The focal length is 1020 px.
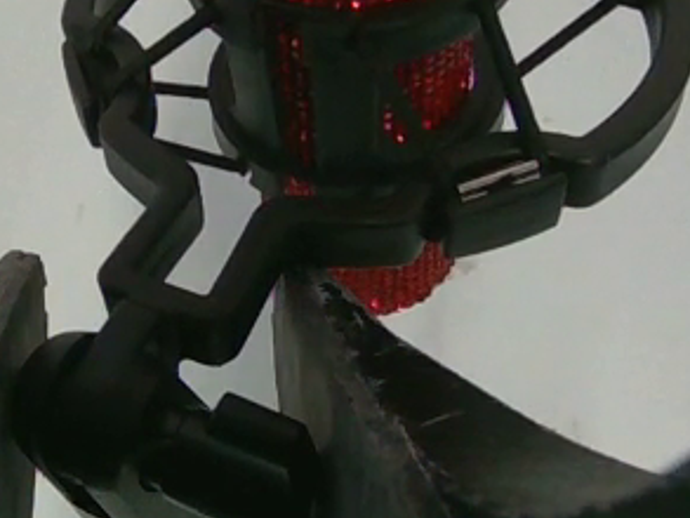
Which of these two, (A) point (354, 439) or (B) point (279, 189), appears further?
(B) point (279, 189)

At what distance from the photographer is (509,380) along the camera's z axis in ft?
1.423

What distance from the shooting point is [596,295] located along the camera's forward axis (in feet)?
1.463

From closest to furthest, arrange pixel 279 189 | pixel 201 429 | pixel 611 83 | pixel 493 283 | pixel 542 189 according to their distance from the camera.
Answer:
pixel 201 429 → pixel 542 189 → pixel 279 189 → pixel 493 283 → pixel 611 83

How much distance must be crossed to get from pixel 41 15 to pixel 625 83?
298 mm

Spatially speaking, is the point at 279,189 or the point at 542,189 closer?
the point at 542,189

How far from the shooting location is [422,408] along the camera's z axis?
92 millimetres

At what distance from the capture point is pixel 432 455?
0.263ft

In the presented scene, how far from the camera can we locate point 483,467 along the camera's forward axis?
0.254 feet

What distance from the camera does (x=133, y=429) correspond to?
0.364ft

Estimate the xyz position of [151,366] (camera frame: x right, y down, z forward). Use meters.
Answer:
(-0.022, 0.012, 0.115)

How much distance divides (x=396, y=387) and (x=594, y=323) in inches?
14.06

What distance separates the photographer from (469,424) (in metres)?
0.089

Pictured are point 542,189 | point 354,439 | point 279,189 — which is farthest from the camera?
point 279,189

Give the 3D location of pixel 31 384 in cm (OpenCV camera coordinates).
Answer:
(-3.7, 1.5, 11.5)

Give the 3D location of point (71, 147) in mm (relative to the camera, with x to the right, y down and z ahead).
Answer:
(-137, -55, 490)

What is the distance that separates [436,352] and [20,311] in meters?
0.334

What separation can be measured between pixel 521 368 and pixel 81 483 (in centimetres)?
33.6

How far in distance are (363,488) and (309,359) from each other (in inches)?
1.16

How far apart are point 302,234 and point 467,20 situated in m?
0.038

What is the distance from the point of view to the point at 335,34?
0.443 feet

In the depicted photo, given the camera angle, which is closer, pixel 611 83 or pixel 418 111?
pixel 418 111

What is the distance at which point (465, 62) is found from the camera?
0.151 metres
